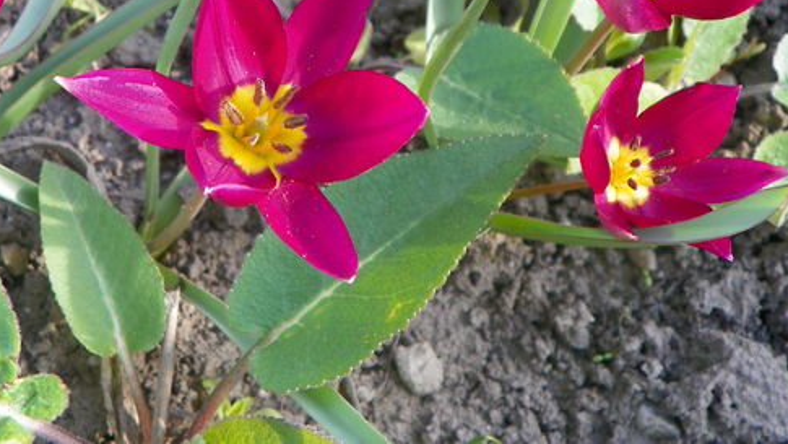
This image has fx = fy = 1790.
Edge to edge, the broad oval leaf at (389, 252) spans 26 mm.
Judging by eye, the broad oval leaf at (389, 252) is 306 mm from the camera.
Along the camera's viewing axis, the open tulip bloom at (273, 103) is 304 mm out.
The overall length of the broad oval leaf at (389, 252) works out to 60 mm.
